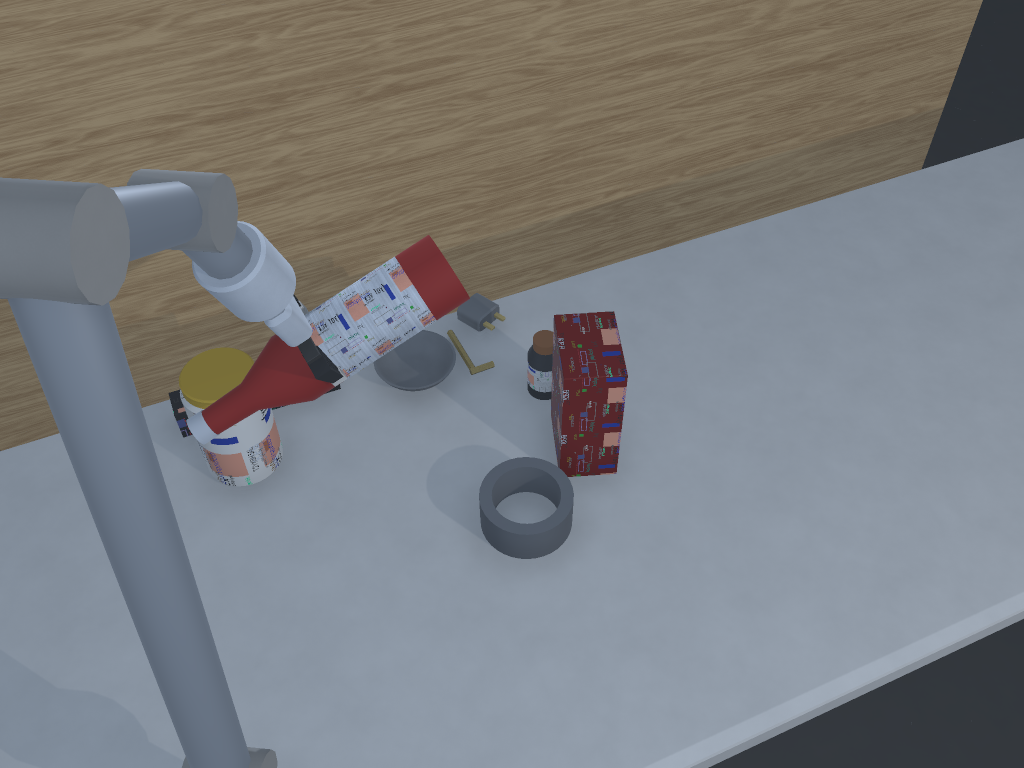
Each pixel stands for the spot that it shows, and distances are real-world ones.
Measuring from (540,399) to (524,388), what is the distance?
1.09 inches

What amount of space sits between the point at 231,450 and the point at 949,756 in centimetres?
146.1

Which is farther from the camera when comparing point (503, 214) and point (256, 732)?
point (503, 214)

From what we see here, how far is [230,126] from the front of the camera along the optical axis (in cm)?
138.1

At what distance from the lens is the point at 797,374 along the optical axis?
4.088 ft

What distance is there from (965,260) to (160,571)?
3.964ft

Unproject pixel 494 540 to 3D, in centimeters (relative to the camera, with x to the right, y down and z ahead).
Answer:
(-1.9, 17.1, 106.5)

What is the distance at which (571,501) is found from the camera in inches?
41.70

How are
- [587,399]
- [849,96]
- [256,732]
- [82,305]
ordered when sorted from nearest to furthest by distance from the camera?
[82,305], [256,732], [587,399], [849,96]

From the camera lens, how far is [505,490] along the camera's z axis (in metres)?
1.111

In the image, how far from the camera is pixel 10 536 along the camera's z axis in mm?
1093

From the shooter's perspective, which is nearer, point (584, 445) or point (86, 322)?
point (86, 322)

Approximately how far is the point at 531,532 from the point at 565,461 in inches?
4.56

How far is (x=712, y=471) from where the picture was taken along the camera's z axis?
3.754ft

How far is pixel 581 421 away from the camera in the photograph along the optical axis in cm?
106.6

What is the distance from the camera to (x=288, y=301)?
32.63 inches

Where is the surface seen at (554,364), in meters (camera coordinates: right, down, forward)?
(0.048, -0.022, 1.109)
